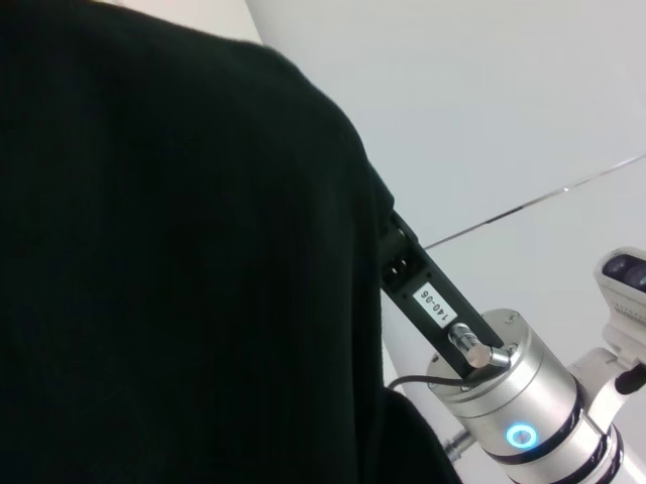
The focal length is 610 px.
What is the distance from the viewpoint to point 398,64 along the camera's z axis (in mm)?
592

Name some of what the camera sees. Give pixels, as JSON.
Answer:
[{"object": "black shirt", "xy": [172, 262]}]

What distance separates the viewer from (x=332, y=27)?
2.023 ft

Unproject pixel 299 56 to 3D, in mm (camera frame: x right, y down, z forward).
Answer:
(-17, -192, 630)

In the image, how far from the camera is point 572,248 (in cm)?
53.3

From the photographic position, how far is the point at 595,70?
0.533 meters

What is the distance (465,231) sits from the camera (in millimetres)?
564

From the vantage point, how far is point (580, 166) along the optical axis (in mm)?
533

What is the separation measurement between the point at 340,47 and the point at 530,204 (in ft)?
0.786

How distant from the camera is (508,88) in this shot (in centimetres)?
55.6

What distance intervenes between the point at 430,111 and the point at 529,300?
0.196m

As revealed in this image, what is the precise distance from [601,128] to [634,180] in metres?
0.052

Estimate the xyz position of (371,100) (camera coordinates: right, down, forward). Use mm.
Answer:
(54, -141, 601)

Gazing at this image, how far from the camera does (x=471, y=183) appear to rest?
56.4cm

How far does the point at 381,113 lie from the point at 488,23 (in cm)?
12.3
